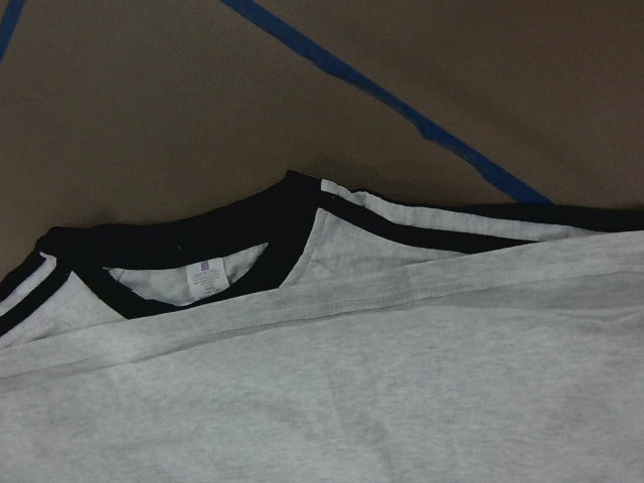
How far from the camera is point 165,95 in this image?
27.9 centimetres

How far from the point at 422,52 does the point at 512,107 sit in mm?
56

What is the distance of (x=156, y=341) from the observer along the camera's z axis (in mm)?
304

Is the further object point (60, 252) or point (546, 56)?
point (60, 252)

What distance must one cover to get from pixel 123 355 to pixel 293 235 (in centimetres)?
14.7

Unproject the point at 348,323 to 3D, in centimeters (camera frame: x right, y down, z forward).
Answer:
(1.5, 5.0, 27.8)

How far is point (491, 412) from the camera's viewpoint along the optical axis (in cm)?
26.8

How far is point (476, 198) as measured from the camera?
25.5 cm

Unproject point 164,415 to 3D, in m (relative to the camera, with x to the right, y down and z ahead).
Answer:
(-0.107, 0.118, 0.313)

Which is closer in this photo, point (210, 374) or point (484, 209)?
point (484, 209)

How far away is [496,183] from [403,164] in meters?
0.051

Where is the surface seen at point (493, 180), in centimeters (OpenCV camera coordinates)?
(9.2, -3.2, 25.2)

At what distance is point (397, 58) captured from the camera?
251 mm

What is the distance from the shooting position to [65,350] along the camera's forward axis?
320 mm

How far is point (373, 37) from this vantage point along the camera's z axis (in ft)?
0.825

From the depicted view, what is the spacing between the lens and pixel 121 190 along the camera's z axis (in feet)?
0.967

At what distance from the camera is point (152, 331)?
30.3 cm

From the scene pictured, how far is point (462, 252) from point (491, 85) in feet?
0.295

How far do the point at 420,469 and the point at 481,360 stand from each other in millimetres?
79

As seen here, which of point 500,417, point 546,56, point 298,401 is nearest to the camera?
point 546,56

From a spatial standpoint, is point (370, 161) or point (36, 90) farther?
point (36, 90)

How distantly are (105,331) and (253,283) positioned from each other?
0.112 meters

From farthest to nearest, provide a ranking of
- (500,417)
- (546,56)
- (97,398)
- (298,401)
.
(97,398) > (298,401) > (500,417) > (546,56)
